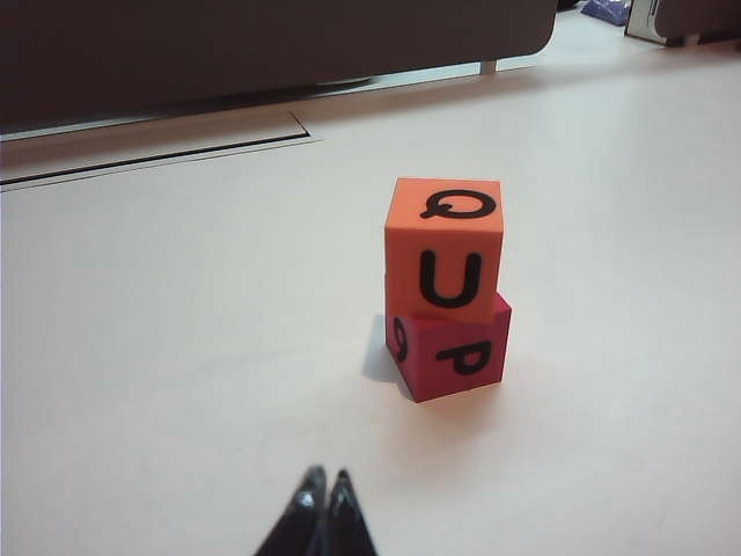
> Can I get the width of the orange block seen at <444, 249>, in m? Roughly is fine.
0.05 m.
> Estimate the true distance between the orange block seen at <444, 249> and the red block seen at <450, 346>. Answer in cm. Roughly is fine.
6 cm.
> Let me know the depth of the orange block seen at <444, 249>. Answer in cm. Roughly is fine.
23 cm.
